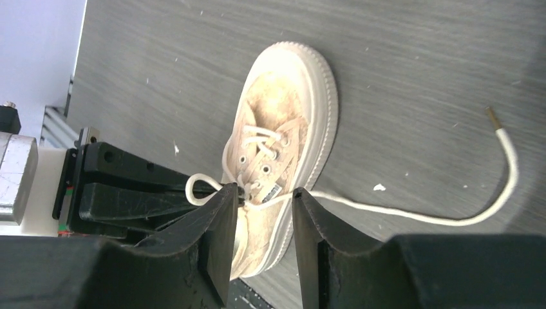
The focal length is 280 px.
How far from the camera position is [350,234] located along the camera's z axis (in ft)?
0.268

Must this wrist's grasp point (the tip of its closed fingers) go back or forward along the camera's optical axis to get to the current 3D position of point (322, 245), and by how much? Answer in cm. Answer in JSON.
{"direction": "back", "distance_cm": 7.9}

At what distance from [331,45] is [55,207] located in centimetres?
26.3

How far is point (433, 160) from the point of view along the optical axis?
0.237 m

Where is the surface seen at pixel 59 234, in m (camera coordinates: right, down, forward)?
(-0.132, 0.048, 0.174)

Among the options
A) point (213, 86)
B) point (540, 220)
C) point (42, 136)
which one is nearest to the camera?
point (540, 220)

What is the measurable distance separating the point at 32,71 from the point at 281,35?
0.546m

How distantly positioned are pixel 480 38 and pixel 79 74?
617mm

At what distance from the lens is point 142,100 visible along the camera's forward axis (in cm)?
43.4

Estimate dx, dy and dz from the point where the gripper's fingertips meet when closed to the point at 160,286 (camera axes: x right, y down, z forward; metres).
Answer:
(-0.018, 0.006, -0.097)

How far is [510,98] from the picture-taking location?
20.8cm

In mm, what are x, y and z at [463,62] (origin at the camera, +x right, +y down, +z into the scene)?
(156, -77, 221)

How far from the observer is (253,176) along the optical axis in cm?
26.3

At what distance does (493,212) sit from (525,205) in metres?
0.020

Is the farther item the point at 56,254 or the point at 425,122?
the point at 425,122

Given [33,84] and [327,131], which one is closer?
[327,131]

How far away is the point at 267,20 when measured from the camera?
31.1 centimetres

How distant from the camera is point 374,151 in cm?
26.2

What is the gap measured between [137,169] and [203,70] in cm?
20.2

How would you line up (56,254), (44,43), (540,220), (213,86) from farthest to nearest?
(44,43) > (213,86) > (540,220) > (56,254)

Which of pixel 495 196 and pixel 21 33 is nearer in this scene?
pixel 495 196

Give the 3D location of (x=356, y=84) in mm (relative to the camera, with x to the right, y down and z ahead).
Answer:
(83, -71, 266)

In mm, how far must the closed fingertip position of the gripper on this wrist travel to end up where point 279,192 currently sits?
113

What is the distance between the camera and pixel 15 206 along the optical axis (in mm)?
134

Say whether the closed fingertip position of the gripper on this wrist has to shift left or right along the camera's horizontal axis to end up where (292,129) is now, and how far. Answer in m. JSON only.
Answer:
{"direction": "right", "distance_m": 0.024}

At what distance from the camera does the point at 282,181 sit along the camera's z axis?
0.260 m

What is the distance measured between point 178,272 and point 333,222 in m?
0.056
